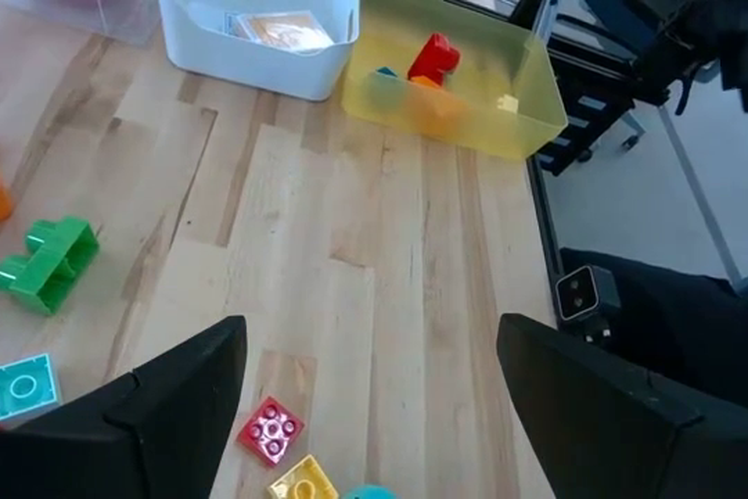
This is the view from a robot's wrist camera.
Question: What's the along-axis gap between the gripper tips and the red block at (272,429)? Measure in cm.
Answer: 14.3 centimeters

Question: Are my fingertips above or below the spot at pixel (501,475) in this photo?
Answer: above

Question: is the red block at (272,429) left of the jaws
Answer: yep

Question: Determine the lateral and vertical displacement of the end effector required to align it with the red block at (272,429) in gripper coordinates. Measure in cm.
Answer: left by 5.3 centimeters, then down by 15.6 centimeters

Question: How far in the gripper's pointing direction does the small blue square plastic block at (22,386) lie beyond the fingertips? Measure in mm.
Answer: 127 millimeters

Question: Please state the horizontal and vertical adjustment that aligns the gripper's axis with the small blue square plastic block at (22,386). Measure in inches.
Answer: left by 7.8 inches, then down by 4.4 inches

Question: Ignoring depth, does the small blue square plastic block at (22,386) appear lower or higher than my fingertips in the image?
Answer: lower

